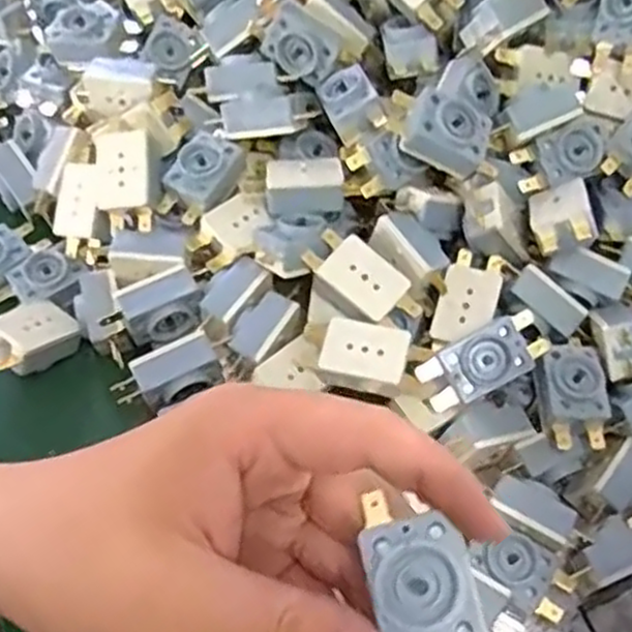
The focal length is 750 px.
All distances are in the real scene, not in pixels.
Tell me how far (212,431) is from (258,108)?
0.220 meters

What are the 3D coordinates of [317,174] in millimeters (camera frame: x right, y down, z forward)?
(1, -70, 377)

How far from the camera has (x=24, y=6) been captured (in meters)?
0.484

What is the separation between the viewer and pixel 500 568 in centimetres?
30.2

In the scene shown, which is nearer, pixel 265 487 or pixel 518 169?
pixel 265 487

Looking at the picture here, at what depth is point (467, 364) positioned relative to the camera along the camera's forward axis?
322 mm

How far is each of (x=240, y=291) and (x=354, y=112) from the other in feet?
0.345

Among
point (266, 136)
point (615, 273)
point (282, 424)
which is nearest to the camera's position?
point (282, 424)

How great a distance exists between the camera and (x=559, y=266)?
1.154ft

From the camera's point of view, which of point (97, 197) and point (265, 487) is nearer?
point (265, 487)

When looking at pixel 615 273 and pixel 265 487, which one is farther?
pixel 615 273

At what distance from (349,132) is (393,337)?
113 millimetres

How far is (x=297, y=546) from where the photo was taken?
0.222m

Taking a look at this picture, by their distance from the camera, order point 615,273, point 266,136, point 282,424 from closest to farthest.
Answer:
point 282,424, point 615,273, point 266,136

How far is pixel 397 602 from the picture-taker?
18.3cm

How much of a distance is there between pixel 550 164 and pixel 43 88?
287mm

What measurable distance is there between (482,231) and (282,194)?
9.9 centimetres

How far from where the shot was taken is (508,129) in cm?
35.8

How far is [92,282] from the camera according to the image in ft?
1.274

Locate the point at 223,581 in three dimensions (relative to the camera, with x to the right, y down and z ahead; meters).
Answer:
(-0.024, 0.068, 0.189)

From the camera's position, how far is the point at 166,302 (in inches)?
14.06

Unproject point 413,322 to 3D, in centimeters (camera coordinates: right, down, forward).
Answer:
(4.7, 0.3, 35.6)

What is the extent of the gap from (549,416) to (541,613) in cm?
8.4
